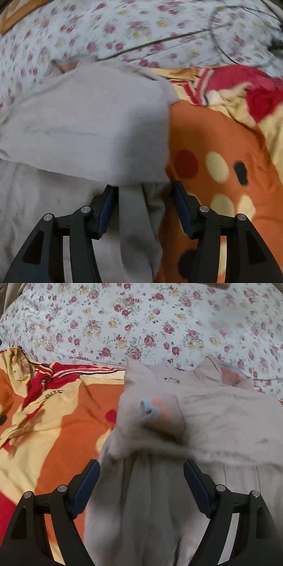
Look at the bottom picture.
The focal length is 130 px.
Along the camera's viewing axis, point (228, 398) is 0.19 m out.
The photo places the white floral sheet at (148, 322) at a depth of 0.26 m.
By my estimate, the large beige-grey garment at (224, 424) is 0.16 m from the camera.
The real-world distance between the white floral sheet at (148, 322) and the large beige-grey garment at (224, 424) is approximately 0.28 m.
